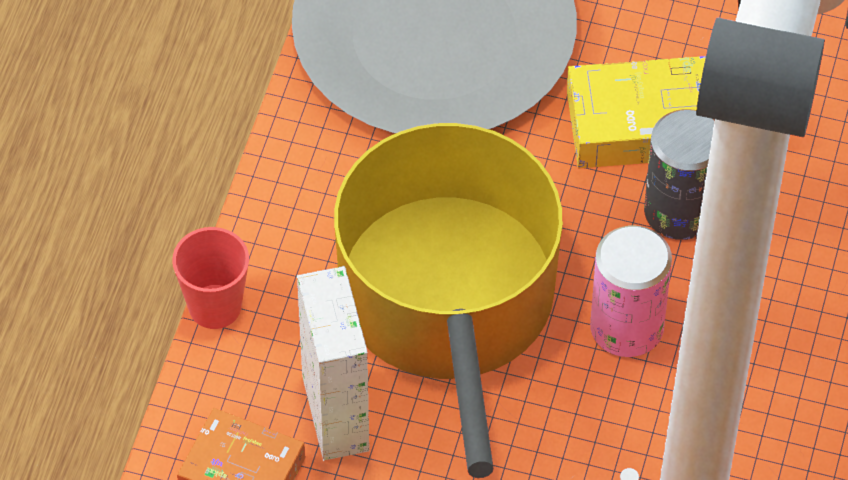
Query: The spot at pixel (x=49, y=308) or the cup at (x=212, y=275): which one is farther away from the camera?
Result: the spot at pixel (x=49, y=308)
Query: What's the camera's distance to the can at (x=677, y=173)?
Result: 3.07 metres
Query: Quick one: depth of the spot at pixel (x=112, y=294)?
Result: 4.00 metres
